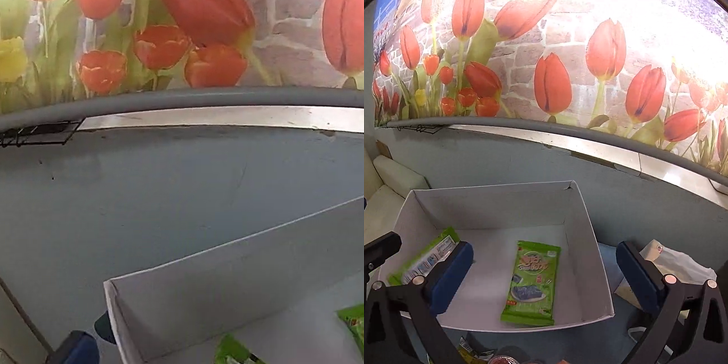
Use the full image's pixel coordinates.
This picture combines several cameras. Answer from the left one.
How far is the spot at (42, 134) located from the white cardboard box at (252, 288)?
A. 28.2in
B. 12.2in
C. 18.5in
B
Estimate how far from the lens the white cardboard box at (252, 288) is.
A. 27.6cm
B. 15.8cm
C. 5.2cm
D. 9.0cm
A
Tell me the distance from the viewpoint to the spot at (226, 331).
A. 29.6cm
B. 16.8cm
A
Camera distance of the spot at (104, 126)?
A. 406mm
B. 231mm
A
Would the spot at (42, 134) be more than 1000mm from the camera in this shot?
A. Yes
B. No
B
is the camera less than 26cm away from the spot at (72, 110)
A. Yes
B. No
B
